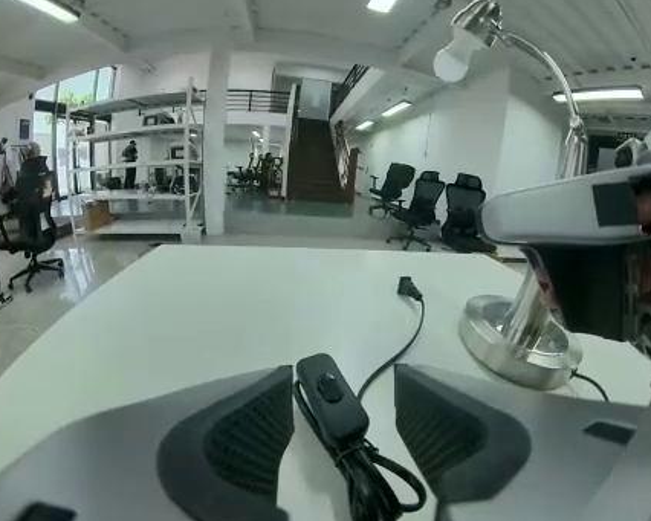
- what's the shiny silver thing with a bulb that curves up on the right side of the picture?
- it's a desk lamp with a bendy metal neck.
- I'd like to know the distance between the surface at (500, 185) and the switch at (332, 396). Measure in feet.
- 11.3 feet.
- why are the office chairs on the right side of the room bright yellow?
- they aren't yellow, those office chairs are black.
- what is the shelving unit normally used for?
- it's used for storing and organizing things.
